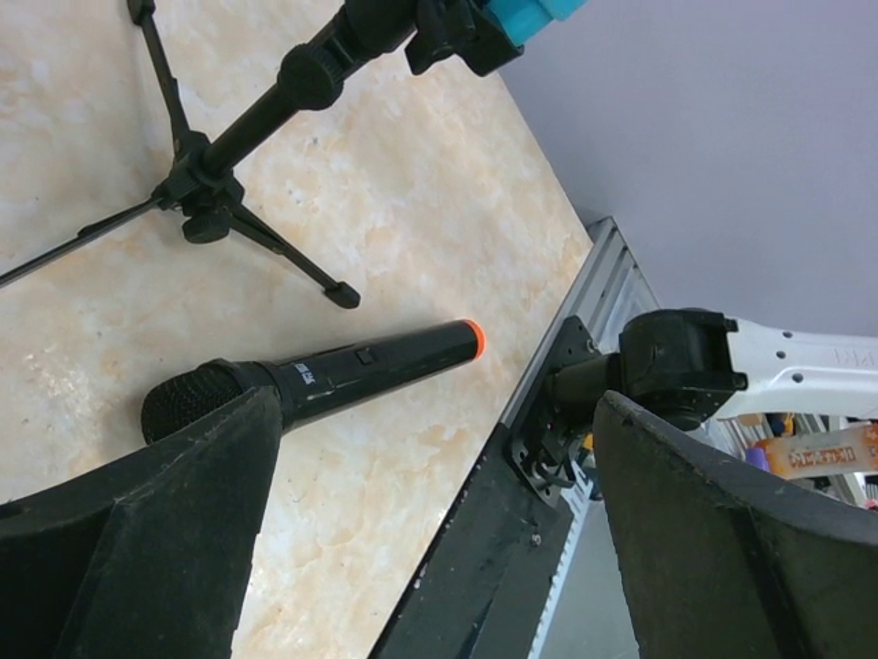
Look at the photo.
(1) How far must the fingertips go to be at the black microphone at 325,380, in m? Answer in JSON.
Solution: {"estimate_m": 0.166}
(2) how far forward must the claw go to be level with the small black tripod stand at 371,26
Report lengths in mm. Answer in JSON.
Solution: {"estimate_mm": 126}
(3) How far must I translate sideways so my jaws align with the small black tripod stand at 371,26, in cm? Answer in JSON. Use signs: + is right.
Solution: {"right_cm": -2.1}
